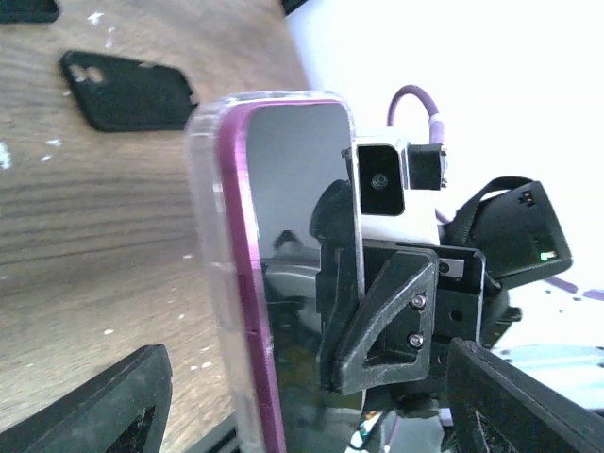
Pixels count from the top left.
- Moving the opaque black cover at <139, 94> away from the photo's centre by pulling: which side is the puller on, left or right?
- Left.
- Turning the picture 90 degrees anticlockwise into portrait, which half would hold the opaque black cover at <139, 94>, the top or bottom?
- Bottom.
